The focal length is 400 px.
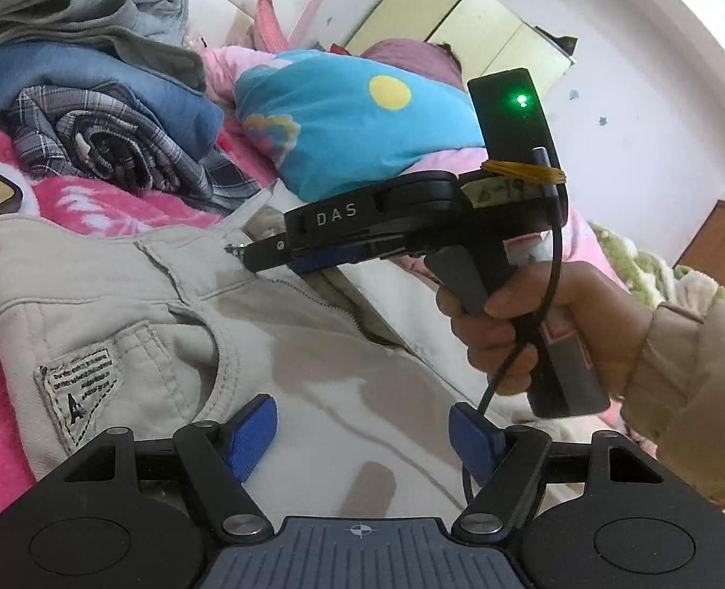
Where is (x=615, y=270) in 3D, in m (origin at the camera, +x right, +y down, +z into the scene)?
(0.442, -0.047, 0.602)

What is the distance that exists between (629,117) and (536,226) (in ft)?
9.479

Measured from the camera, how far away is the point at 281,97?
1.542ft

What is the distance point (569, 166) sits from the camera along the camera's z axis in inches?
91.82

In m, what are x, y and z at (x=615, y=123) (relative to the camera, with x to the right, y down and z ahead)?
(1.719, -1.192, 2.170)

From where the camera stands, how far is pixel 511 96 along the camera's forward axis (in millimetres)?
166

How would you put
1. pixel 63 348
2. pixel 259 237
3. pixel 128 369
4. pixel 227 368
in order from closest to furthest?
1. pixel 63 348
2. pixel 128 369
3. pixel 227 368
4. pixel 259 237

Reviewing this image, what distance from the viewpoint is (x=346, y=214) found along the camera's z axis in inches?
7.07

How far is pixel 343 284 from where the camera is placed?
0.918 feet

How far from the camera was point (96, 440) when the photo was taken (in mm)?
82

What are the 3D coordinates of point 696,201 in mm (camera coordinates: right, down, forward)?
(2485, -736, 2169)

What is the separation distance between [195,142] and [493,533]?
0.298m

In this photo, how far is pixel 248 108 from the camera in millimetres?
497

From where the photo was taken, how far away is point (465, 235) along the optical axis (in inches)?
7.58

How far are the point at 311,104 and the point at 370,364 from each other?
0.367 m

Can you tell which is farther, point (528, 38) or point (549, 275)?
point (528, 38)

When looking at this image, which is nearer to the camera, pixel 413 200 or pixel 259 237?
pixel 413 200

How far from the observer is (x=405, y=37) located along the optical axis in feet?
6.084

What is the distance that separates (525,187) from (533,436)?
0.114 metres

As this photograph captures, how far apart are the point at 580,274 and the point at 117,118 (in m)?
0.290

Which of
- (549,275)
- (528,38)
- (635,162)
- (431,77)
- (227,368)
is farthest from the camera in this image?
(635,162)

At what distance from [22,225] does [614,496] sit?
7.57 inches

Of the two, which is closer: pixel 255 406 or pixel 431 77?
pixel 255 406
